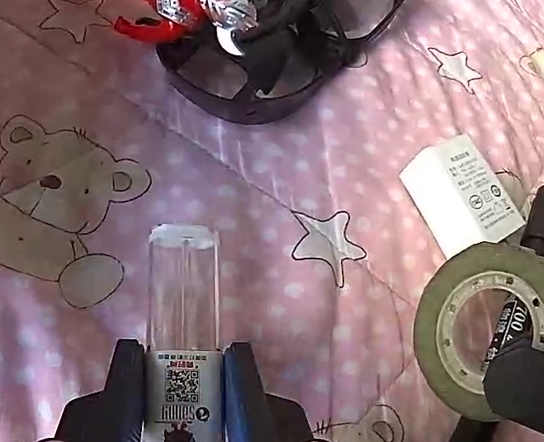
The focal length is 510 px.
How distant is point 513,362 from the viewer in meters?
0.12

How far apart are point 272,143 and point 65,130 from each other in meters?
0.07

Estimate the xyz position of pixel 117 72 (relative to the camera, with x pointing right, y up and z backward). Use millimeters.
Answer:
(-55, 55, -174)

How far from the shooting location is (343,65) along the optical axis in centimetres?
20.9

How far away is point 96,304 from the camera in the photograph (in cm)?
13.5

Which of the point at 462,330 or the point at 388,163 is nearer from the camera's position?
the point at 462,330

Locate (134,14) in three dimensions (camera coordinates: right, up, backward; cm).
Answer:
(-5.3, 8.4, -18.8)

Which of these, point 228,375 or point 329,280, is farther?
point 329,280

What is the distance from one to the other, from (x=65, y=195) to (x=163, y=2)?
7.0cm

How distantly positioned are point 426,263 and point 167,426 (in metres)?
0.11

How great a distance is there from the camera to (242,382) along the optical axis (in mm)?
103

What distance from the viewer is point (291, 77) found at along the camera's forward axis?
0.628 ft

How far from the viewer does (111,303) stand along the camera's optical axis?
0.14m

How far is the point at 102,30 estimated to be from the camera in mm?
181

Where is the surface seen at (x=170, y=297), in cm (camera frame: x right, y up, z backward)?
(-2.5, -1.9, -12.5)

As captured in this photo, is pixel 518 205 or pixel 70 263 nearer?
pixel 70 263

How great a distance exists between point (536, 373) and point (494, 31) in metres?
0.23

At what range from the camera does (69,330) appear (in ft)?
0.42

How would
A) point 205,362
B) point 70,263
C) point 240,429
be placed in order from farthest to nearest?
point 70,263 → point 205,362 → point 240,429

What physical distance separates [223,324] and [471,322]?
0.09 metres

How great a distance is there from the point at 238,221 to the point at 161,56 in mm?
62

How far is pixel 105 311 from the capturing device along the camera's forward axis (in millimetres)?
135

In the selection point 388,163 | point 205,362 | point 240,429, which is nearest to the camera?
point 240,429
